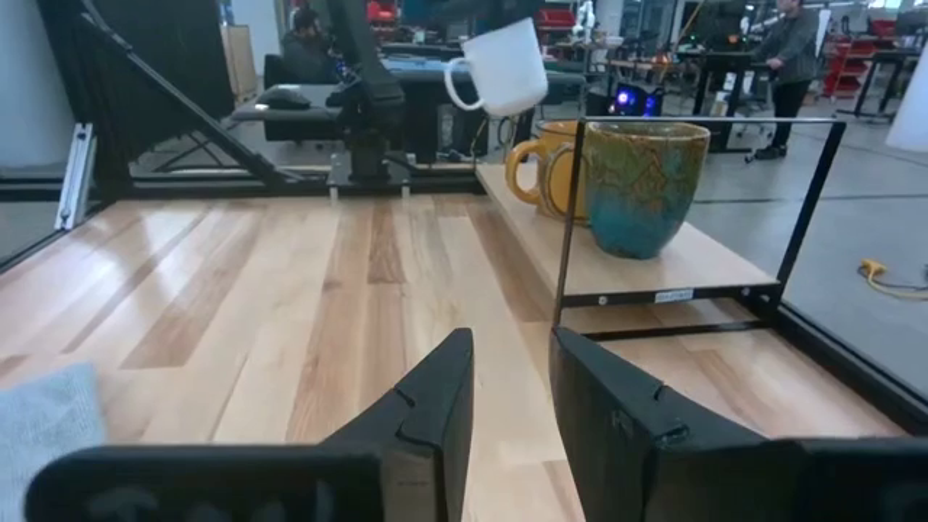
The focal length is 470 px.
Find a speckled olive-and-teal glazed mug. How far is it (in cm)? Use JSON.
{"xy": [645, 157], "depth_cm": 38.2}
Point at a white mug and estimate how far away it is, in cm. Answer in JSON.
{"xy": [503, 60], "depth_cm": 51.3}
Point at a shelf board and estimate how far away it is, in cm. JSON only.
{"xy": [693, 266], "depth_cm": 43.1}
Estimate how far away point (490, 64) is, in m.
0.52
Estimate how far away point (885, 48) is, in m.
4.69
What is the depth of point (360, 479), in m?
0.04
